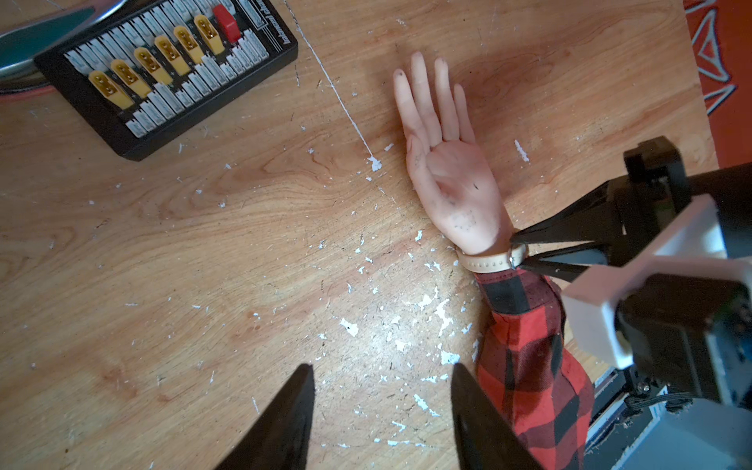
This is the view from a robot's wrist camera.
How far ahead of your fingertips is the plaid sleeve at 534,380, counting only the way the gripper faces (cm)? ~8.9 centimetres
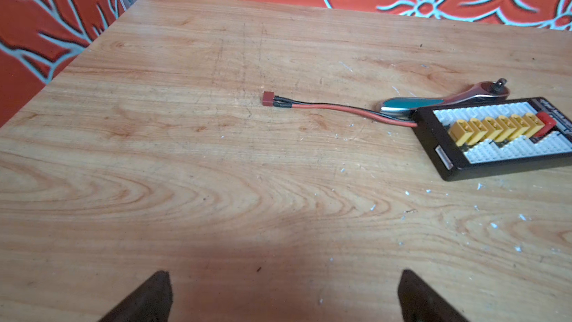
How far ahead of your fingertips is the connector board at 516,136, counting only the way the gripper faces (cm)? ~12.3 centimetres
